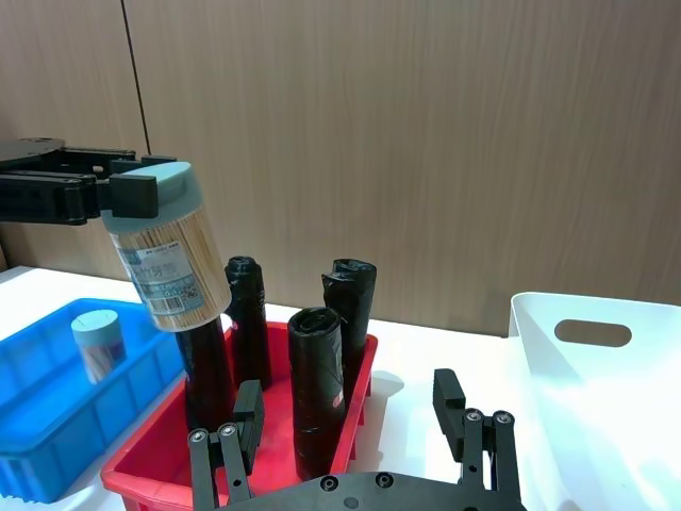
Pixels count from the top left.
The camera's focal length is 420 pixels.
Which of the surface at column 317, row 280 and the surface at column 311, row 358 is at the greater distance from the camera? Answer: The surface at column 317, row 280
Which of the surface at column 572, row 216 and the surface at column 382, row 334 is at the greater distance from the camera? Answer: The surface at column 382, row 334
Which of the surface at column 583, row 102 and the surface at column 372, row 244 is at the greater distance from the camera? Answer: The surface at column 372, row 244
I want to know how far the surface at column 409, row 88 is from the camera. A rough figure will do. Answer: ~523 millimeters
